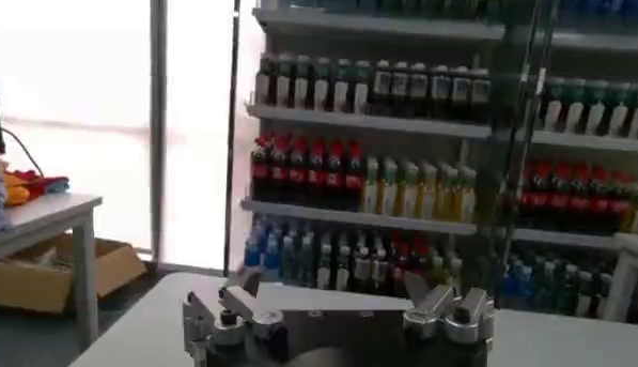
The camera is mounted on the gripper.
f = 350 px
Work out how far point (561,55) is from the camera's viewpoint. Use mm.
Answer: Approximately 1404 millimetres.
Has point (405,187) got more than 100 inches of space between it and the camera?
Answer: No.
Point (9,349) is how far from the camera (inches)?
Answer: Approximately 56.1 inches.
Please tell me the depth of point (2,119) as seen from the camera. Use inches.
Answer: Approximately 81.3 inches.
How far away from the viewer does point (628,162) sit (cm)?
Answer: Approximately 160.3 centimetres.
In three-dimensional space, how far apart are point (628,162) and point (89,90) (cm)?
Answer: Approximately 277.6 centimetres.
